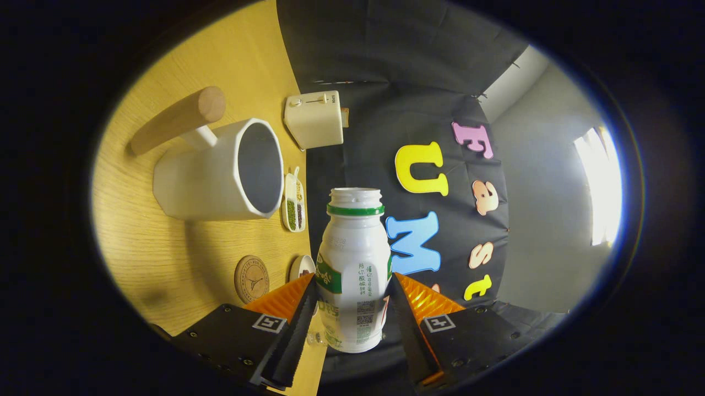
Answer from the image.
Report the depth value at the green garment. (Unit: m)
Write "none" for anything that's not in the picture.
none
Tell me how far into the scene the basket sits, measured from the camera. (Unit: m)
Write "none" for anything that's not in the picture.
none
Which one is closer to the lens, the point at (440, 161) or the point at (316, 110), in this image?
point at (316, 110)
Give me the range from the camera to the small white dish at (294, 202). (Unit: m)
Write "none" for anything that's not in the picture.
0.465
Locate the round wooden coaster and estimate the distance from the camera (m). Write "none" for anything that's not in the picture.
(252, 279), 0.212 m
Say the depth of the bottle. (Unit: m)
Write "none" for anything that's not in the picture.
0.105
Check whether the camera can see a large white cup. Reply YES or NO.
YES
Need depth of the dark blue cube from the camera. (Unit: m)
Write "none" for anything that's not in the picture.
none
